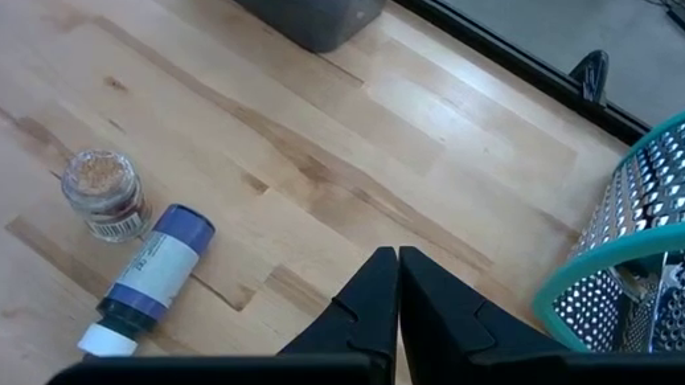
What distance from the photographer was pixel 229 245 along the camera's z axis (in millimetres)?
307

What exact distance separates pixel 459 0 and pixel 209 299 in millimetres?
2042

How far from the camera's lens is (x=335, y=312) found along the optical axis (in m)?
0.07

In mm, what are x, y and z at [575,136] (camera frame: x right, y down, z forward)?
(236, -56, 422)

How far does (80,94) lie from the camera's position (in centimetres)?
34.7

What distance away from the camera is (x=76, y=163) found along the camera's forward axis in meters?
0.26

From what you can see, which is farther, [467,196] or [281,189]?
[467,196]

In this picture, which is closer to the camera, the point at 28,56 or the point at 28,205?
the point at 28,205

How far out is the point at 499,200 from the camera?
36.7cm

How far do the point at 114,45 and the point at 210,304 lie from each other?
0.803 ft

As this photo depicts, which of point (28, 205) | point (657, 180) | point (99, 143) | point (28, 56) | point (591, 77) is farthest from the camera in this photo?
point (591, 77)

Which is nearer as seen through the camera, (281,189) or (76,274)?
(76,274)

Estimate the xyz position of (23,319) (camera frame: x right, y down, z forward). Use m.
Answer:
(-0.189, 0.076, 0.263)

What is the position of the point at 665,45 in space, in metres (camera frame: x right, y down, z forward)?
(1.645, -0.747, 2.090)

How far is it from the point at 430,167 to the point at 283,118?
0.13 m

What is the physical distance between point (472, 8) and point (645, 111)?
35.13 inches

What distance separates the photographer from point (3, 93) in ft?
1.10

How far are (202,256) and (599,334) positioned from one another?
289mm

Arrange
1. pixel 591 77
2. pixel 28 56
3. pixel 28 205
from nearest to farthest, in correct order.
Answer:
1. pixel 28 205
2. pixel 28 56
3. pixel 591 77

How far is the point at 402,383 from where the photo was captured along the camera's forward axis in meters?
0.28

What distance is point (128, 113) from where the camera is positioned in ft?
1.14

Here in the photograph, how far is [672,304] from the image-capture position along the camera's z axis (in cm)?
31.4

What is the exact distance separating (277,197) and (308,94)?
109 millimetres
